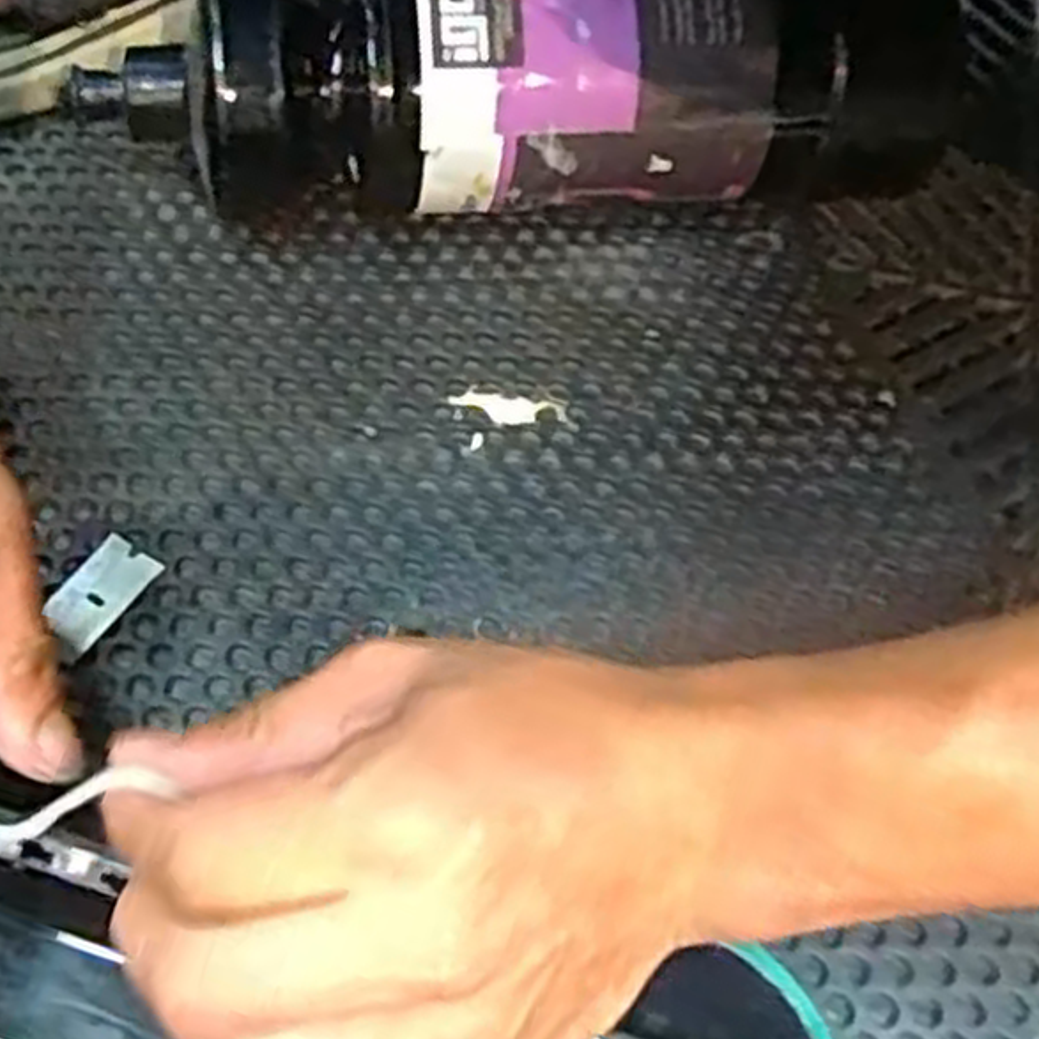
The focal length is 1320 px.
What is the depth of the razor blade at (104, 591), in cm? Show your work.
Edges: (158, 560), (61, 660)
True span ~ 4.0 cm
Apparent span = sqrt((158 - 61)**2 + (660 - 560)**2) = 139 px
Depth = focal length * true span / apparent span = 1320 * 4.0 / 139 = 38.0 cm
